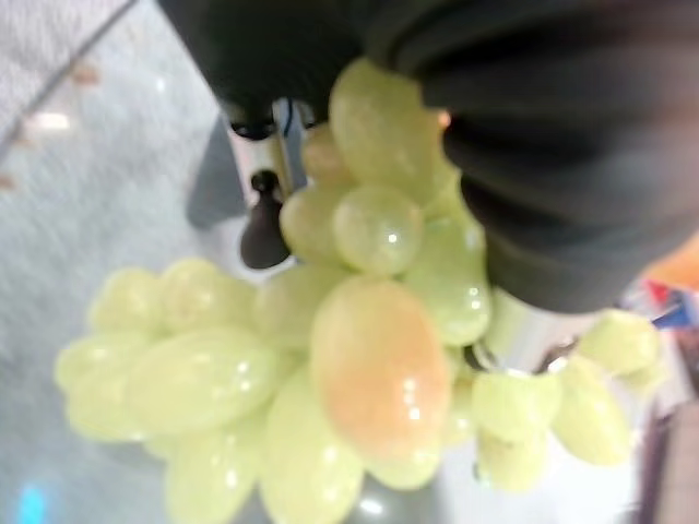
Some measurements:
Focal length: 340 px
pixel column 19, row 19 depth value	47 cm
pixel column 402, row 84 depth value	7 cm
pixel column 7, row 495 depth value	36 cm
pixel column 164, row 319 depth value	9 cm
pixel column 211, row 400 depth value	8 cm
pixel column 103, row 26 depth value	54 cm
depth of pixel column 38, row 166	45 cm
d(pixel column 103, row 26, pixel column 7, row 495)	67 cm
